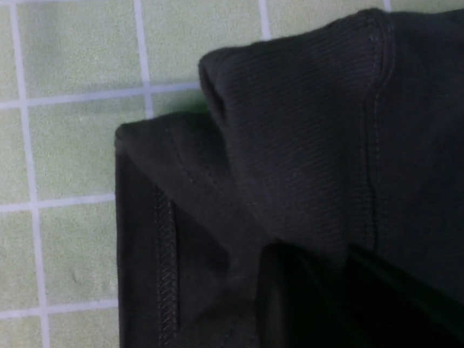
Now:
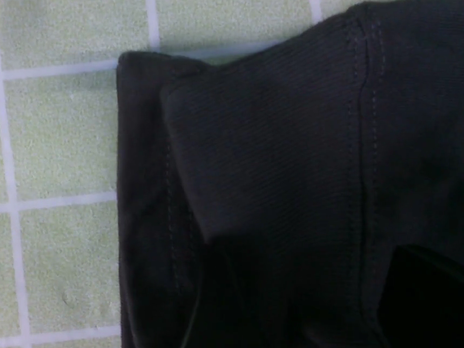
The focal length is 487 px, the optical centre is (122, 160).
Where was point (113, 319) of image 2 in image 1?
[112, 294]
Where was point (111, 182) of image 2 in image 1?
[111, 186]
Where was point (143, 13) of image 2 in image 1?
[136, 55]
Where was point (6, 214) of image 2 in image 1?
[28, 211]
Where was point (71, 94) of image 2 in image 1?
[80, 117]
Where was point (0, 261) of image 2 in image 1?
[23, 248]
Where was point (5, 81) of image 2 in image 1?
[29, 107]
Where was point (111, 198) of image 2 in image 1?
[111, 199]
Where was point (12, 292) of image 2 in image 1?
[32, 272]
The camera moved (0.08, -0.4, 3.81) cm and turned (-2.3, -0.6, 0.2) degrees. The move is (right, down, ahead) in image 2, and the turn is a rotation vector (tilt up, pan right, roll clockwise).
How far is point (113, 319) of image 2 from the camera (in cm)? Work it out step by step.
Match in image 1: (112, 294)
Lens distortion: small
With the camera's turn undone = (112, 294) rotated by (2.3, 0.6, -0.2) degrees = (118, 273)
Shift in y = 273 − 319 = -46 px
Pixels from centre = 273 − 160 = 113 px
Depth = (focal length × move down − pixels from centre × move ahead) / shift = (487 × (-0.4) − 113 × 3.81) / (-46) = (-194.8 − 430.53) / (-46) = -625.33 / (-46) = 13.6 cm
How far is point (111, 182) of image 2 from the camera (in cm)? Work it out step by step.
Match in image 1: (111, 186)
Lens distortion: small
With the camera's turn undone = (111, 186) rotated by (2.3, 0.6, -0.2) degrees = (116, 166)
Shift in y = 166 − 182 = -16 px
Pixels from centre = 166 − 160 = 6 px
Depth = (focal length × move down − pixels from centre × move ahead) / shift = (487 × (-0.4) − 6 × 3.81) / (-16) = (-194.8 − 22.86) / (-16) = -217.66 / (-16) = 13.6 cm
